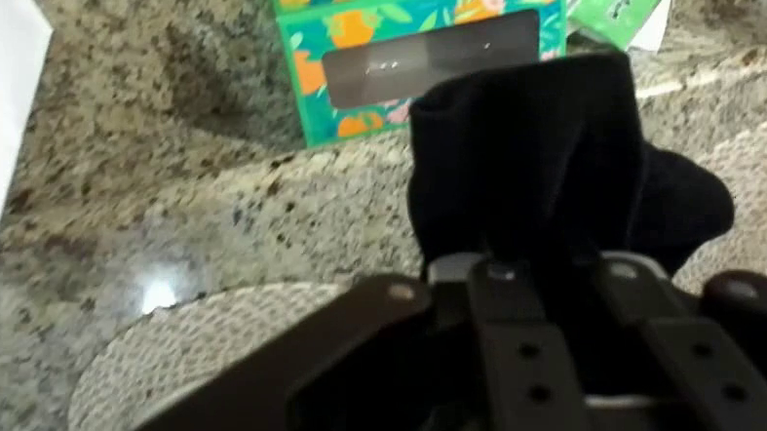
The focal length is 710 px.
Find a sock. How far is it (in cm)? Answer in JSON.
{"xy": [529, 151], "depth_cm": 14.2}
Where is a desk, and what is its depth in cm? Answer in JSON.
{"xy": [130, 20], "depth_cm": 58.3}
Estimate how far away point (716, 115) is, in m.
0.653
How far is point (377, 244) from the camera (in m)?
0.647
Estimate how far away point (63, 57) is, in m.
0.587
